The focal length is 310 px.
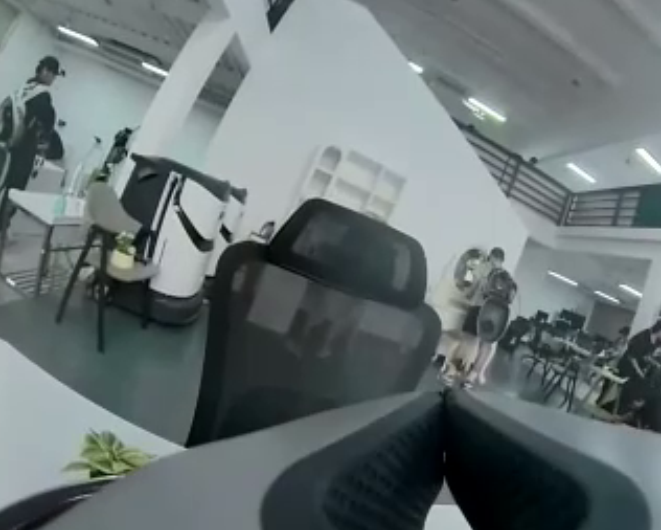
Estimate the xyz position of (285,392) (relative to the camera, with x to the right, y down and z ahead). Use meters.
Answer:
(-0.102, 0.268, 0.682)

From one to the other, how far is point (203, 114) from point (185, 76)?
320.4 cm

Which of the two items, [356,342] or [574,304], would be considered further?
[574,304]

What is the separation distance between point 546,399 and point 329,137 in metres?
4.194

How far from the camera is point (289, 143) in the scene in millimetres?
3332

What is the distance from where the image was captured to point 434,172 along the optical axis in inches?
132.82

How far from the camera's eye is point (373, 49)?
322.2 cm

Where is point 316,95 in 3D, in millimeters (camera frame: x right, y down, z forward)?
(-228, -1836, 3281)

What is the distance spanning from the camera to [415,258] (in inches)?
27.53

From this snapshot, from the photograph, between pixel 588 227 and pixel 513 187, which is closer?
pixel 588 227

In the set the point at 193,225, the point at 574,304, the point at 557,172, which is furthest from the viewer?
the point at 557,172

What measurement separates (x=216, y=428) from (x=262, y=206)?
9.656ft

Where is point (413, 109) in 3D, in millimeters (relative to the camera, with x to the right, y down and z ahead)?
(872, -1786, 3296)

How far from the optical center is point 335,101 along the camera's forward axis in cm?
327.9

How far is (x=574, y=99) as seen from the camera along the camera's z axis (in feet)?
15.561

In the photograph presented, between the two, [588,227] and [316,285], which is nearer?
[316,285]

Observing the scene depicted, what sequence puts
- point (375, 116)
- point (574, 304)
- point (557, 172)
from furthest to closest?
point (557, 172), point (574, 304), point (375, 116)

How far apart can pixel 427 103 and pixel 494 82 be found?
4.100 m

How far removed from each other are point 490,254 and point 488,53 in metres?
4.703

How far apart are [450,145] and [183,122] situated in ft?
9.176

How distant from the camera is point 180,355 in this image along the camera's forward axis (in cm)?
207.2

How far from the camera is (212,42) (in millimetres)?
2473

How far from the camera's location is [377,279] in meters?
0.706
